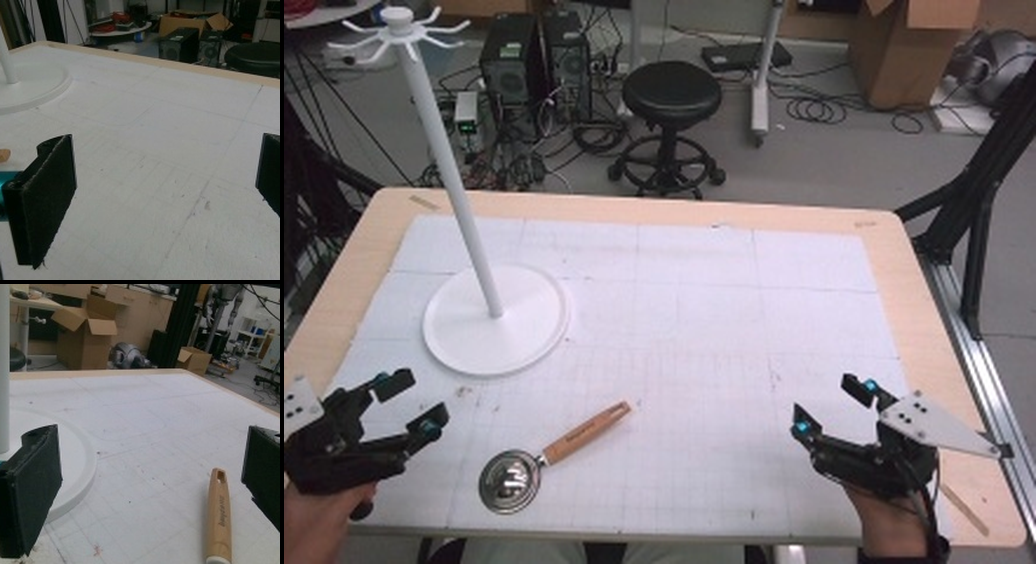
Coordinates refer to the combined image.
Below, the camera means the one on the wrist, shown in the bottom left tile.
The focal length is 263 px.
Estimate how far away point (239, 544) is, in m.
0.250
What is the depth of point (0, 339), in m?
0.221
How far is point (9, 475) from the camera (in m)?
0.066
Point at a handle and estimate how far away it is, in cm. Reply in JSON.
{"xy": [220, 517], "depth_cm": 24.4}
